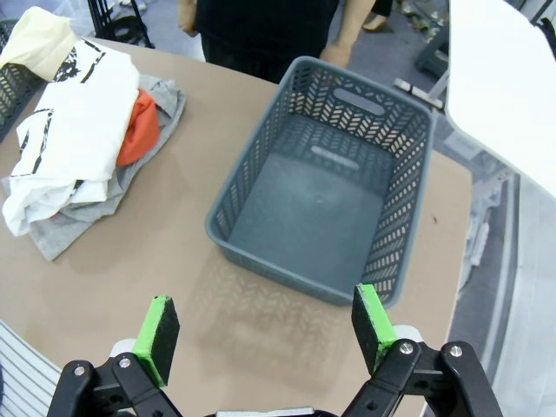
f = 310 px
[INFO] the surface at [200, 130] farther than the surface at [155, 116] by: 2.7 inches.
[INFO] the surface at [495, 63] depth estimate: 28.5 inches.
[INFO] the surface at [413, 17] distance to camera: 81.3 inches.
[INFO] closer to viewer the surface at [319, 53] vs the surface at [312, 198]: The surface at [312, 198].
[INFO] the surface at [486, 82] distance from lens: 26.5 inches.
[INFO] line length the surface at [413, 17] to the surface at [312, 198]: 98.3 inches.
